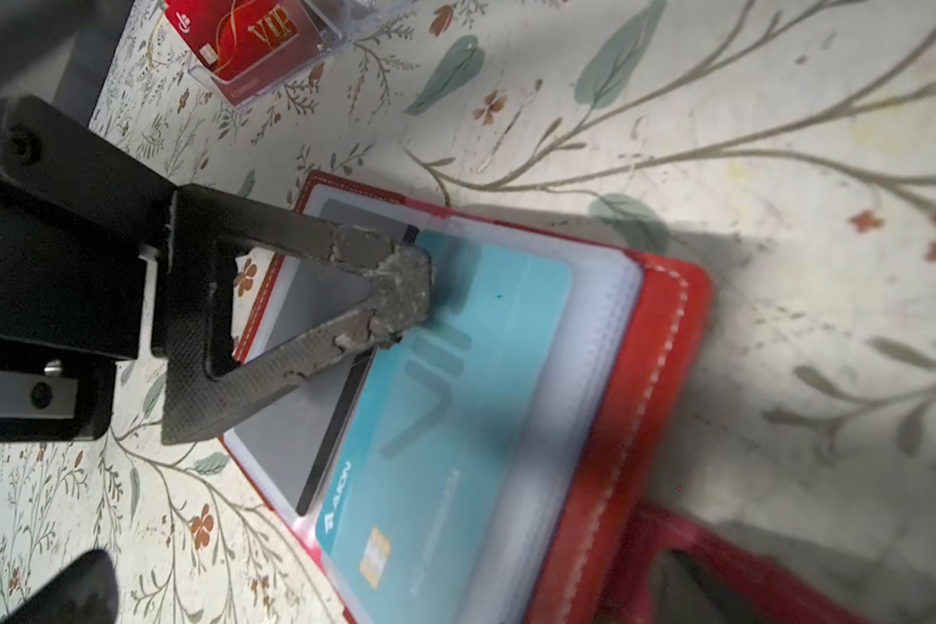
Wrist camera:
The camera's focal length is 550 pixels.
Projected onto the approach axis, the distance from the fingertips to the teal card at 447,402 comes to 4 cm.
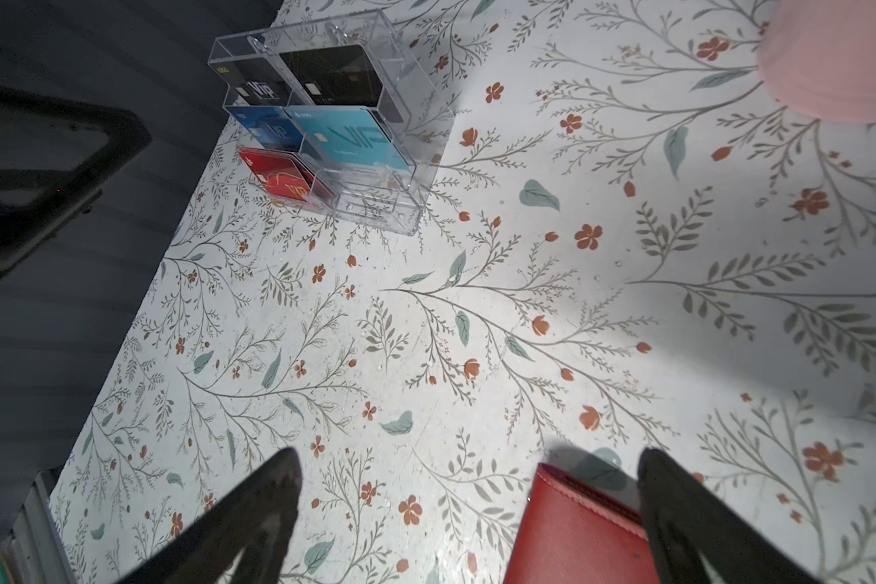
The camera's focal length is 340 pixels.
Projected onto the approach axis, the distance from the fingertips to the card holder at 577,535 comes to 3 cm.
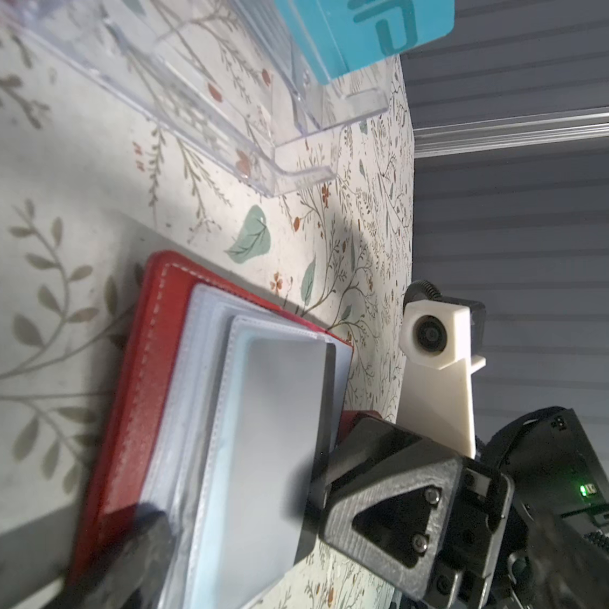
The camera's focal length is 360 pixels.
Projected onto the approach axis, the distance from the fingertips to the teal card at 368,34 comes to 10 cm.
